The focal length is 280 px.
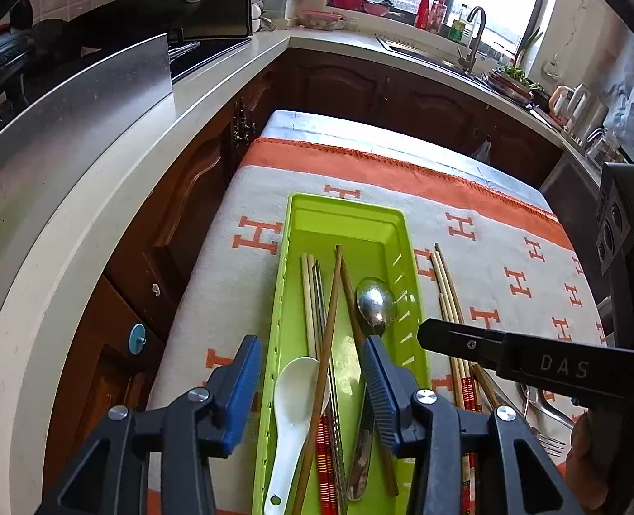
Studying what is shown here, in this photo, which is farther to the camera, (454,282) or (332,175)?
(332,175)

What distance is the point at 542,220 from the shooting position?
0.44 metres

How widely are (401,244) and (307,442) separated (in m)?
0.20

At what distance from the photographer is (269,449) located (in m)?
0.16

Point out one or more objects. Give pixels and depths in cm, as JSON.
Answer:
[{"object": "white spoon", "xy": [292, 401], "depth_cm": 18.0}, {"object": "brown chopstick", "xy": [326, 356], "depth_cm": 20.0}, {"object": "steel spoon", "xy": [375, 304], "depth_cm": 24.1}, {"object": "green tray", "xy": [393, 220], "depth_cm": 28.1}]

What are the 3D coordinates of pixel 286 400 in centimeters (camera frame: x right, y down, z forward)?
(-2.2, 10.3, 18.0)

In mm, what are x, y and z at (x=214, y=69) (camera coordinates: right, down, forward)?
(-161, -307, 354)

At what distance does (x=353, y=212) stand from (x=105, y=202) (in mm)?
226

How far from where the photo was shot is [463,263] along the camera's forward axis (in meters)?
0.31

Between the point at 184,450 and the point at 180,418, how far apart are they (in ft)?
0.04

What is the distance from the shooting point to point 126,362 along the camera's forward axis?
0.784ft

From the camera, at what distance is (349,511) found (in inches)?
5.65

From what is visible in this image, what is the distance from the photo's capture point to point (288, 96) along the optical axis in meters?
0.81

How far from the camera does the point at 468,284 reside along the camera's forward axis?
294 millimetres

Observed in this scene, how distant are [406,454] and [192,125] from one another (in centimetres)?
33.7

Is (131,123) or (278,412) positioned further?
(131,123)

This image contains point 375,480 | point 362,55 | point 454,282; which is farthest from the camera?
point 362,55

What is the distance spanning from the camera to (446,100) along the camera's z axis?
0.74 metres
